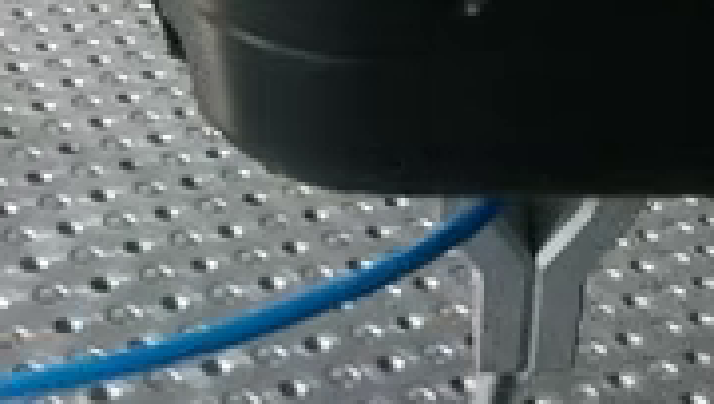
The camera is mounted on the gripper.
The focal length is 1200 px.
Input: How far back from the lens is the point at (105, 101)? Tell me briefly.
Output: Somewhere near 413 mm.
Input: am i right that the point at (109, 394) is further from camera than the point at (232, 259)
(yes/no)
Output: no
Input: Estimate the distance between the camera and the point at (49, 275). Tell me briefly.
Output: About 326 mm.
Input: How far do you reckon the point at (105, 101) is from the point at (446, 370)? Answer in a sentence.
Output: The distance is about 166 mm.
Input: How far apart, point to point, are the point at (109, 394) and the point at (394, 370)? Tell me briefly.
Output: About 73 mm apart.
